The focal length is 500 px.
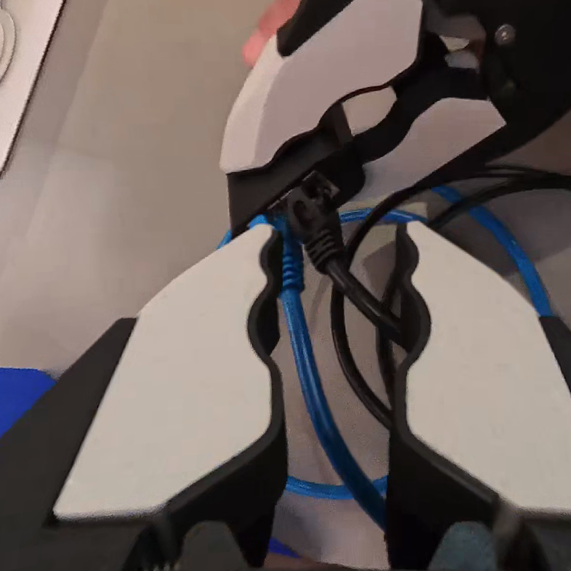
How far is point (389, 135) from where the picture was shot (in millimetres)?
173

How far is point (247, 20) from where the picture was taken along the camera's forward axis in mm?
335

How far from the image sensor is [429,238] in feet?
0.372

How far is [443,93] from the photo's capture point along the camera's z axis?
0.154 m

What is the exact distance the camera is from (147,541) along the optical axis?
0.065 metres

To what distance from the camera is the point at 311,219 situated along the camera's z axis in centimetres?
15.6

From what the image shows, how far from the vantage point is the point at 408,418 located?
7.3 cm

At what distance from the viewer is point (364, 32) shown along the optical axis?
0.136 meters

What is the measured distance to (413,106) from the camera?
162mm
